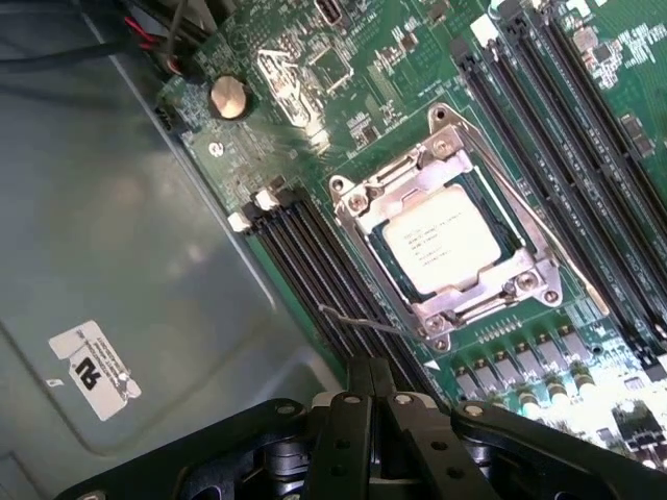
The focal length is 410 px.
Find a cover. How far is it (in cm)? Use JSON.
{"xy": [516, 282], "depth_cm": 17.9}
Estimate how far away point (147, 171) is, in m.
0.196
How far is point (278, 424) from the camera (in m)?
0.096
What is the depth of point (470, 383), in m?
0.199
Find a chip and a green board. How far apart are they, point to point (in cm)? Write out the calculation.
Chip: at (447, 244), depth ≈ 18.3 cm
Green board: at (345, 63), depth ≈ 18.3 cm
Offset in the image plane ≈ 9.3 cm
Depth offset = 18.3 − 18.3 = 0.0 cm
Total distance = √(offset in the image plane² + depth offset²) = √(9.3² + 0.0²) = 9.3 cm
